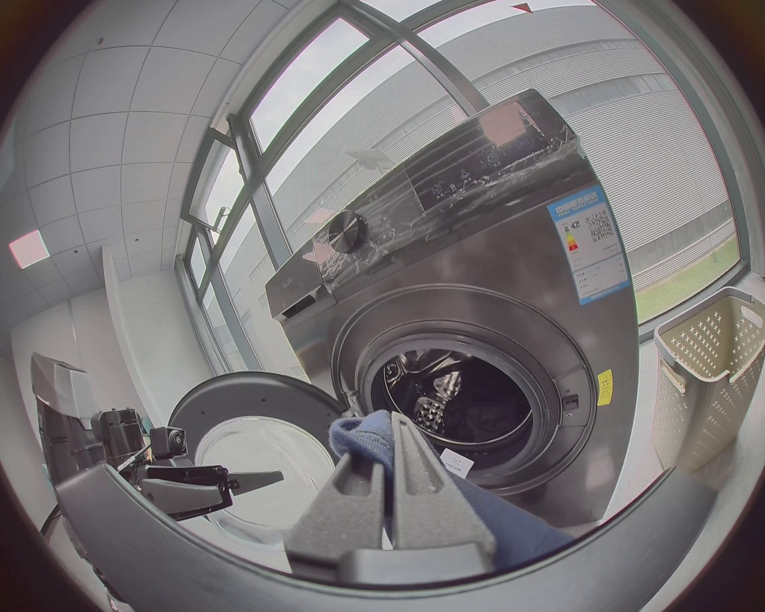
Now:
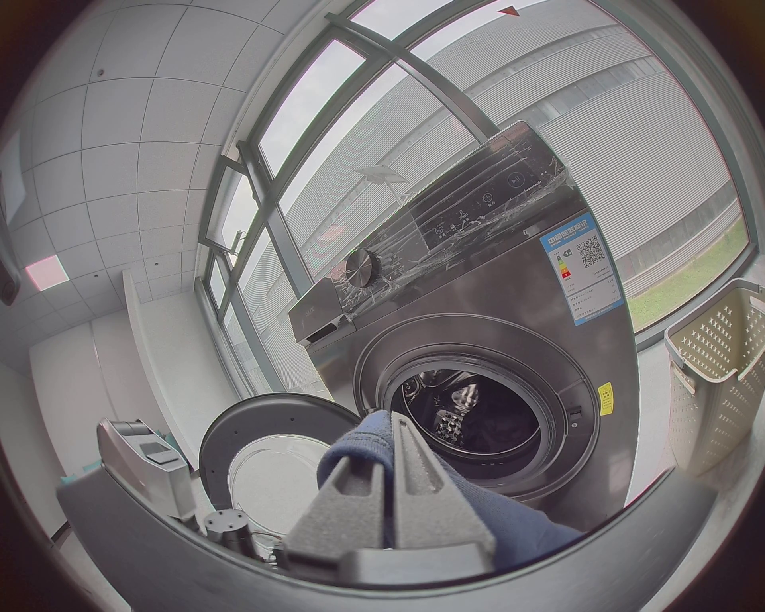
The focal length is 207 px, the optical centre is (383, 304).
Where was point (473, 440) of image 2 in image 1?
[455, 428]
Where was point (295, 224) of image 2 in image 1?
[282, 204]
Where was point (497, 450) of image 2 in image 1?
[482, 440]
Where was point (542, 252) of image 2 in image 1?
[549, 221]
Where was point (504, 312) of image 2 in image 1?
[503, 286]
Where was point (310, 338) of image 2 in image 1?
[286, 313]
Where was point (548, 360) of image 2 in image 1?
[547, 342]
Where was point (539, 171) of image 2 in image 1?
[549, 136]
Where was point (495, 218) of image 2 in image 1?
[501, 179]
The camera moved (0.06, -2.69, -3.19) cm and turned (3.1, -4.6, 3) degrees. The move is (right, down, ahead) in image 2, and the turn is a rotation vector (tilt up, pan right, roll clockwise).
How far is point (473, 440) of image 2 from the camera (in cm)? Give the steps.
Match in image 1: (455, 428)
Lens distortion: too large to triangulate
Depth ~ 43.3 cm
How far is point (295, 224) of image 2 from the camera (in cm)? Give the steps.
Match in image 1: (282, 204)
Lens distortion: too large to triangulate
Depth ~ 154.3 cm
